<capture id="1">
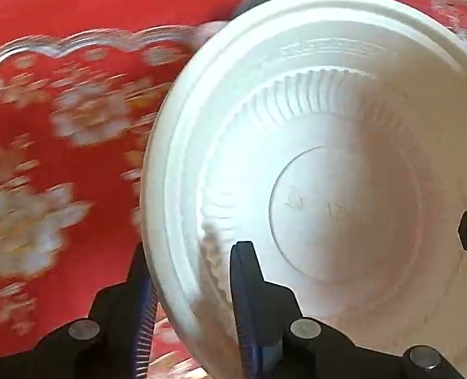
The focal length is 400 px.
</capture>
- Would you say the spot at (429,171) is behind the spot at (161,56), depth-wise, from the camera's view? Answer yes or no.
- No
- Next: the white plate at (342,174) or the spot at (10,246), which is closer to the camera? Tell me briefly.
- the white plate at (342,174)
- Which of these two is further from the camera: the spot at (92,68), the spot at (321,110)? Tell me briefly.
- The spot at (92,68) is deeper.
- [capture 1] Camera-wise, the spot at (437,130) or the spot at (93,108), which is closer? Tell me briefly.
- It looks like the spot at (437,130) is nearer.
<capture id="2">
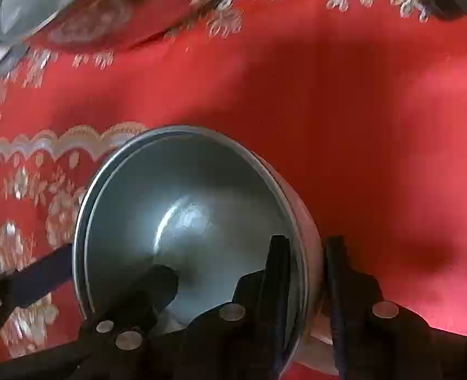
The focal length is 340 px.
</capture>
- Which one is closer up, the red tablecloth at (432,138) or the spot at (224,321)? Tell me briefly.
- I'd say the spot at (224,321).
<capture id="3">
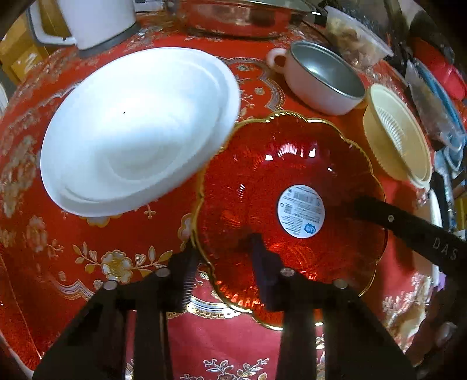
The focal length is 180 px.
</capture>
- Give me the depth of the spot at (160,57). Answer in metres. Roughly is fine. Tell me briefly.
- Roughly 0.11 m from the viewpoint.
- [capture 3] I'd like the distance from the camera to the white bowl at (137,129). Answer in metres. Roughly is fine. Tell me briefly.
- Depth: 0.14 m.
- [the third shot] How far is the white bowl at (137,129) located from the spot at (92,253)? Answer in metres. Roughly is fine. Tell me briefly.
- That's roughly 0.12 m.
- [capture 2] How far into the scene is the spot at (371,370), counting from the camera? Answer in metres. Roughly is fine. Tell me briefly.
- The camera is 0.07 m from the spot at (371,370).
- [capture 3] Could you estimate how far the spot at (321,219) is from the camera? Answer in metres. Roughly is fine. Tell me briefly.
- Roughly 0.13 m.
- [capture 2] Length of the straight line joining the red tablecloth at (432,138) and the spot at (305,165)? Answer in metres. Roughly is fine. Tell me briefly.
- About 0.05 m.
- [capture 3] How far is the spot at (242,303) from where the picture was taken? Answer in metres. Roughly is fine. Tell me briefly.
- 0.09 m from the camera.
